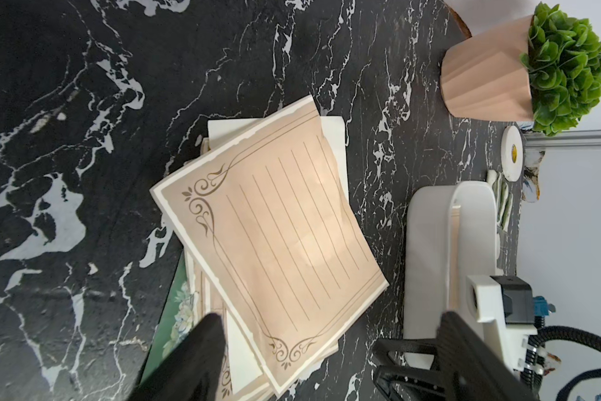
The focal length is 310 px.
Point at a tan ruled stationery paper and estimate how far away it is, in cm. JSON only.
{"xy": [255, 205], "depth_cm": 21.9}
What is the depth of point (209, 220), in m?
0.196
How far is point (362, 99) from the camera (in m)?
0.340
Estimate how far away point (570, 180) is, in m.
0.782
